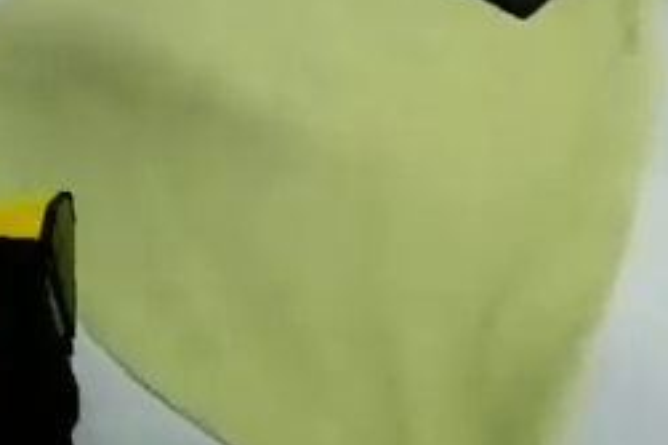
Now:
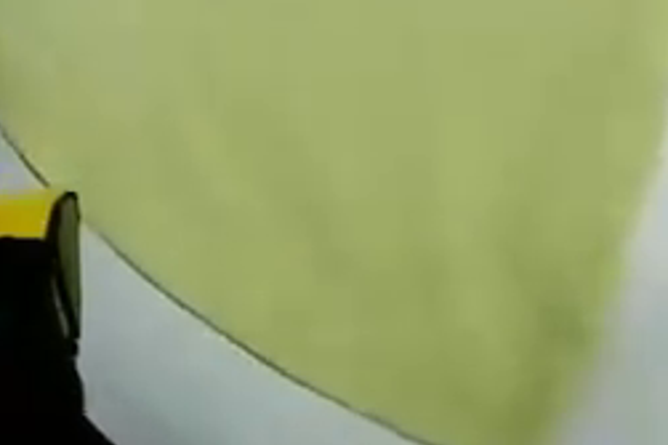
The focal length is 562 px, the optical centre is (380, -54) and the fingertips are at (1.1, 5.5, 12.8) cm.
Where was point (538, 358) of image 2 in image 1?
out of view
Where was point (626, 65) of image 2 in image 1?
[589, 194]
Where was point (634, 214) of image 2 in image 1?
[587, 342]
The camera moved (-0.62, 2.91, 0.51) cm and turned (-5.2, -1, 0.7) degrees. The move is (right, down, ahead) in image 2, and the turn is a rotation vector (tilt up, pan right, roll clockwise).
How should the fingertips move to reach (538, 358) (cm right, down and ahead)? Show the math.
Match in image 1: out of view, so can't triangulate
Estimated depth ≈ 11.3 cm
Right of the camera ≈ 4.1 cm
Down from the camera ≈ 10.7 cm
From the fingertips = (right, down, depth) - fingertips = (4.1, 10.7, 11.3) - (1.1, 5.5, 12.8) = (3.0, 5.2, -1.5) cm
Between the fingers? no
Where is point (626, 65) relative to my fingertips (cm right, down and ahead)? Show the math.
Match in image 1: (589, 194)
Lens distortion: too large to triangulate
Estimated depth ≈ 16.8 cm
Right of the camera ≈ 8.0 cm
Down from the camera ≈ 3.8 cm
From the fingertips = (right, down, depth) - fingertips = (8.0, 3.8, 16.8) - (1.1, 5.5, 12.8) = (6.9, -1.7, 4.0) cm
Between the fingers? no
